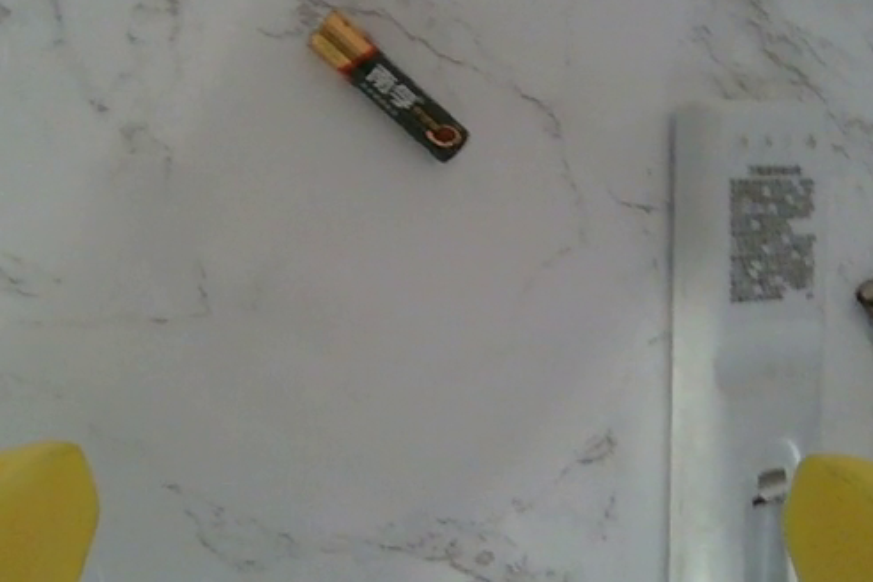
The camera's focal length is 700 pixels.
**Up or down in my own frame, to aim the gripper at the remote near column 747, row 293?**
down

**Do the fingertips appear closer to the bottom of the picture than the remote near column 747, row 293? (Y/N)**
Y

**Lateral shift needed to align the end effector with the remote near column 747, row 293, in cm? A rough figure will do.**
right 8 centimeters

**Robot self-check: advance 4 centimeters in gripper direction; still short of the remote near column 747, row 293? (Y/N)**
Y

